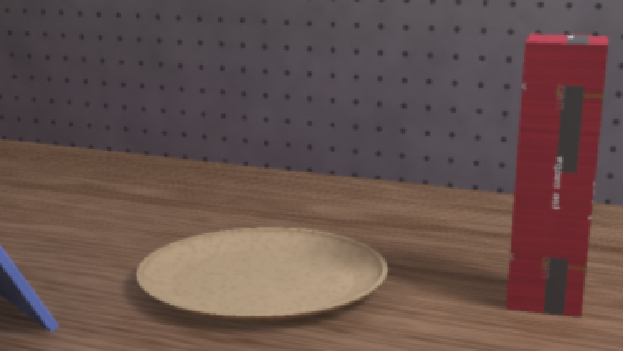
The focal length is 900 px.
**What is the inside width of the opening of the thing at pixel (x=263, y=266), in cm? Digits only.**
13

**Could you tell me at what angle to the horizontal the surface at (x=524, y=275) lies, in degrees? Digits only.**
90

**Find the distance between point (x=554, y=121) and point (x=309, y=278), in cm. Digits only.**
15

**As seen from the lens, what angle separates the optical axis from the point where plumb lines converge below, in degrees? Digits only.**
75

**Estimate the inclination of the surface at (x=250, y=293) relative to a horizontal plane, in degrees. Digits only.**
0

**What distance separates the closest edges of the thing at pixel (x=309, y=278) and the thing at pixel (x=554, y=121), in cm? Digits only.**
6

